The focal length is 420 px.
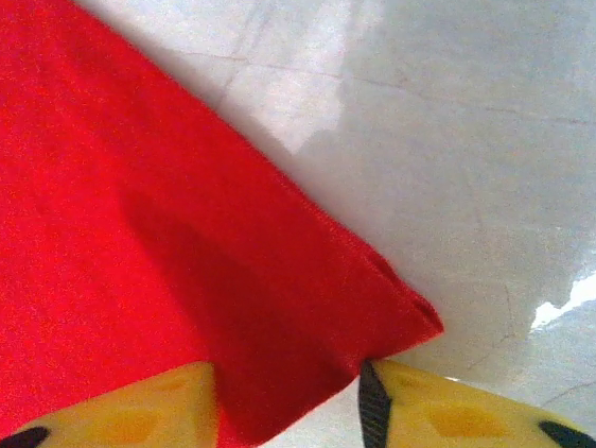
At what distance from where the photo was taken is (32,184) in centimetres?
10.3

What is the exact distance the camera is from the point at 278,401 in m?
0.10

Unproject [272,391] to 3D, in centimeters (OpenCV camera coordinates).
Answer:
(-0.6, 4.1, 10.3)

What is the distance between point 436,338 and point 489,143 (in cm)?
4.2

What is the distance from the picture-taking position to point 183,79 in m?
0.08

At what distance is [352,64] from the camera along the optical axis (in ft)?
0.23

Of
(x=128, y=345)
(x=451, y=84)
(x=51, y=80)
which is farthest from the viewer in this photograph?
(x=128, y=345)

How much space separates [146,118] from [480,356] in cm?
8.6

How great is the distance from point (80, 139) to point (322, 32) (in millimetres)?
60

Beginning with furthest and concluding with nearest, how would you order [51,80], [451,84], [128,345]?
[128,345] → [51,80] → [451,84]

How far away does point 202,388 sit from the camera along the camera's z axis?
7.8cm

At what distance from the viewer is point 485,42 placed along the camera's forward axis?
6.3 centimetres

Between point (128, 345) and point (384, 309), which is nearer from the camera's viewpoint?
point (384, 309)

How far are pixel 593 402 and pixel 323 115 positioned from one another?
0.08 metres

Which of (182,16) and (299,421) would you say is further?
(299,421)

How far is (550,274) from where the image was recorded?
7.5 centimetres

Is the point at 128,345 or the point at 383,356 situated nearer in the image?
the point at 383,356

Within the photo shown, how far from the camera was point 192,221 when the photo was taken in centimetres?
9.1

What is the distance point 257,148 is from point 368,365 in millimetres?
50

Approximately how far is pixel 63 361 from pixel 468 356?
0.370ft

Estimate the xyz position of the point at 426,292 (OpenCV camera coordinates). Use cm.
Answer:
(2.6, 1.4, 8.5)

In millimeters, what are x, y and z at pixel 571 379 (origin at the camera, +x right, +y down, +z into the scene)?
(54, 31, 83)

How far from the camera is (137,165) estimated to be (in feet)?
0.30
